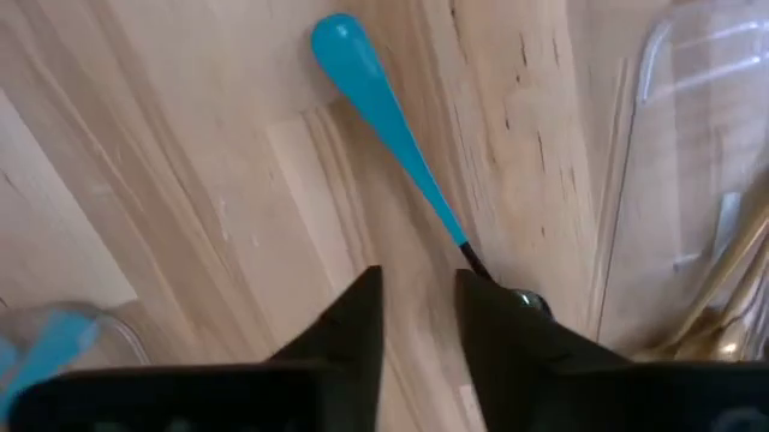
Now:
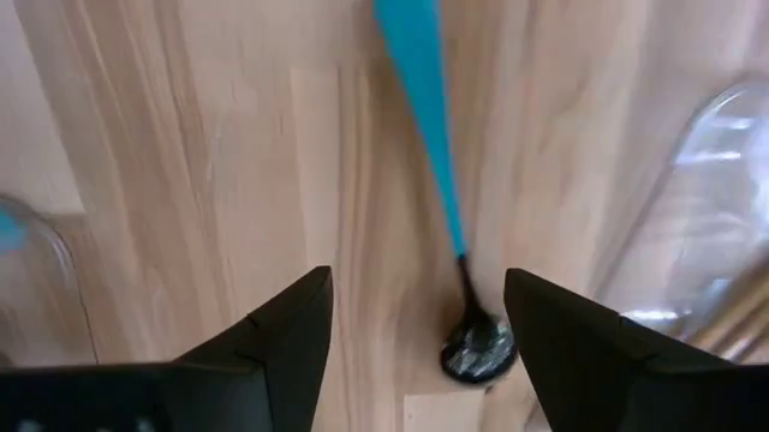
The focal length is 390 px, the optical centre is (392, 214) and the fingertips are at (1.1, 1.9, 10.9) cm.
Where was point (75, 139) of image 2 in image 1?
[113, 240]
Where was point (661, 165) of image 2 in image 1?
[628, 107]
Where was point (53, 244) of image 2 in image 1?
[121, 331]
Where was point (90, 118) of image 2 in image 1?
[120, 218]
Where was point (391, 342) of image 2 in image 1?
[429, 339]
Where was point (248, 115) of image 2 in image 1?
[243, 178]
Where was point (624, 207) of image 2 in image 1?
[607, 157]
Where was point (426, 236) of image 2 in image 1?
[427, 236]
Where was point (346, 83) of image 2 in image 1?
[313, 123]
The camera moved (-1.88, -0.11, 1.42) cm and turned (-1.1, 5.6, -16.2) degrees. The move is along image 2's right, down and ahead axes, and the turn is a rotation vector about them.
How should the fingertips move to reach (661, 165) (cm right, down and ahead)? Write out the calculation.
Same point in image 1: (628, 107)
Lens distortion: small
Corrected for the turn = (628, 107) rotated by (1.1, -5.6, 16.2) degrees = (600, 167)
Disparity in x = 600 - 661 = -61 px
Pixels from centre = 600 - 392 = 208 px
Depth = (focal length · move right - pixels from centre · move ahead) / disparity = (390 · (-1.88) - 208 · 1.42) / (-61) = (-733.2 - 295.36) / (-61) = -1028.56 / (-61) = 16.9 cm
Right of the camera ≈ 11.8 cm
Down from the camera ≈ -2.2 cm
Offset = (right, down, depth) - fingertips = (11.8, -2.2, 16.9) - (1.1, 1.9, 10.9) = (10.7, -4.1, 6.0) cm
Between the fingers? no
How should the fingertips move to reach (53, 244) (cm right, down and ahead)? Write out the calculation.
Same point in image 1: (121, 331)
Lens distortion: small
Corrected for the turn = (121, 331) rotated by (1.1, -5.6, 16.2) degrees = (38, 240)
Disparity in x = 38 - 53 = -15 px
Pixels from centre = 38 - 392 = -354 px
Depth = (focal length · move right - pixels from centre · move ahead) / disparity = (390 · (-1.88) - (-354) · 1.42) / (-15) = (-733.2 - (-502.68)) / (-15) = -230.52 / (-15) = 15.4 cm
Right of the camera ≈ -13.6 cm
Down from the camera ≈ 1.2 cm
Offset = (right, down, depth) - fingertips = (-13.6, 1.2, 15.4) - (1.1, 1.9, 10.9) = (-14.7, -0.7, 4.5) cm
Between the fingers? no
